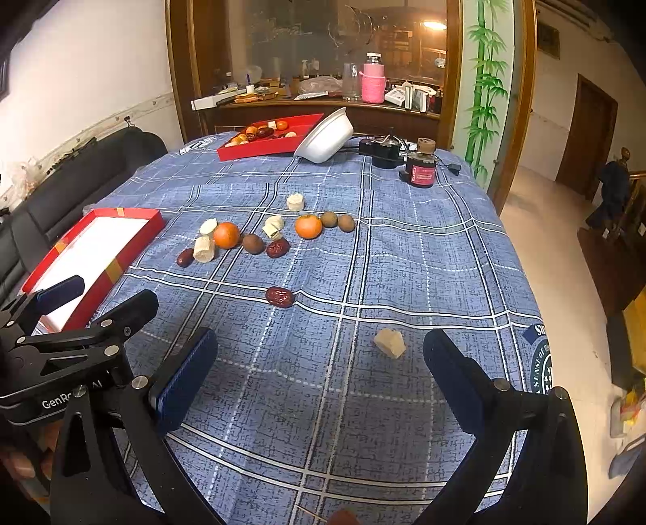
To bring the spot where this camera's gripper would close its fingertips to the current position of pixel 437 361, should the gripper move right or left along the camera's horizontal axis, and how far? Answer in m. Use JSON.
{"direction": "right", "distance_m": 0.048}

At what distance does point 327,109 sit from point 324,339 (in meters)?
0.812

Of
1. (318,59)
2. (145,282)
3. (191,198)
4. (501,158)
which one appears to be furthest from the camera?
(318,59)

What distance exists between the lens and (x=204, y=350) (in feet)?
0.297

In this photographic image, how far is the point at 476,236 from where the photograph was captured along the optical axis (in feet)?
0.906

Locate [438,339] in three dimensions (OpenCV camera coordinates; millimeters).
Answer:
(51, 33, 94)

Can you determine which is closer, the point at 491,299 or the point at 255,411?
the point at 255,411

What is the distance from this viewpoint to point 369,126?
2.426 ft

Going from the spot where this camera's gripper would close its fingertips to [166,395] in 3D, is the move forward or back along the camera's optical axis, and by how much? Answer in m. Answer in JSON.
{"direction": "back", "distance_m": 0.070}

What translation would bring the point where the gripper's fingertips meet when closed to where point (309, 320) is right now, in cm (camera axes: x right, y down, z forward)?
(-1.1, 1.5, 9.3)

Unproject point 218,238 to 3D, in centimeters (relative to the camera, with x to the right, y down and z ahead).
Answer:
(-12.4, -3.0, 28.6)

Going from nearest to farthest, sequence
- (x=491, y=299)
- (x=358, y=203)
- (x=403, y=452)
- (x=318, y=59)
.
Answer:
(x=403, y=452)
(x=491, y=299)
(x=358, y=203)
(x=318, y=59)

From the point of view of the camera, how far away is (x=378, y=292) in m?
0.240

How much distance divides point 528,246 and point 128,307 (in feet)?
6.183

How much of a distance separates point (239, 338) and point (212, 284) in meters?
0.080

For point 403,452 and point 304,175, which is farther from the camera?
point 304,175

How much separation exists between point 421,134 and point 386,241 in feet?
1.964

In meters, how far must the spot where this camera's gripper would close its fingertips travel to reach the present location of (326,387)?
0.075

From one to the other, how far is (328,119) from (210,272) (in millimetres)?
331

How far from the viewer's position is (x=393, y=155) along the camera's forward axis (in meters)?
0.456

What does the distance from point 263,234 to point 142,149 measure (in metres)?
1.324

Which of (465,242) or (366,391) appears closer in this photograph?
(366,391)

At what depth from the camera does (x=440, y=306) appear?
0.224 m

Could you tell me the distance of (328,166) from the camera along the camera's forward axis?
0.478 m

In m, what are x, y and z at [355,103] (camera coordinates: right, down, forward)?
(0.119, -0.533, 0.698)

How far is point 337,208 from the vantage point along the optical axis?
35.5cm

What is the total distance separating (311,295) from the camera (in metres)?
0.243
